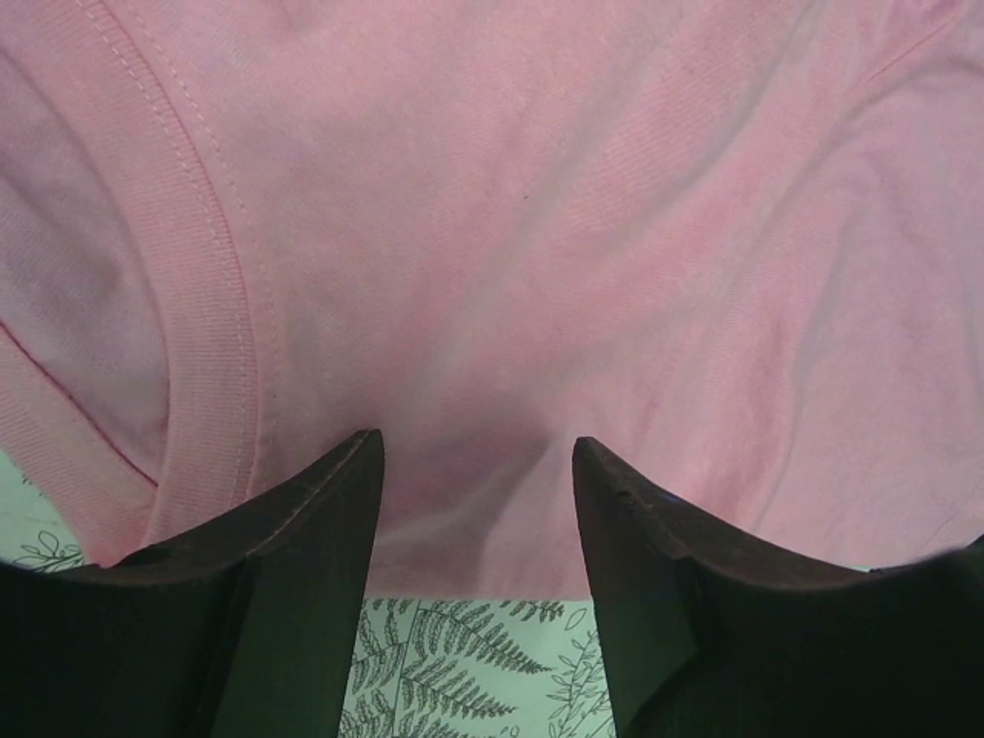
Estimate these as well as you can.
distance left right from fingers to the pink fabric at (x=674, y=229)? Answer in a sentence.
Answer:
I need to move sideways to line up with the pink fabric, and the move is 5.1 cm to the right.
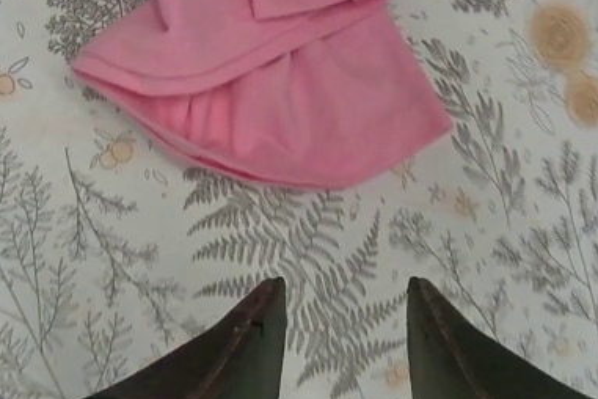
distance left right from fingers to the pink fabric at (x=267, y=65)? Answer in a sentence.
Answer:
I need to move sideways to line up with the pink fabric, and the move is 4.0 cm to the left.
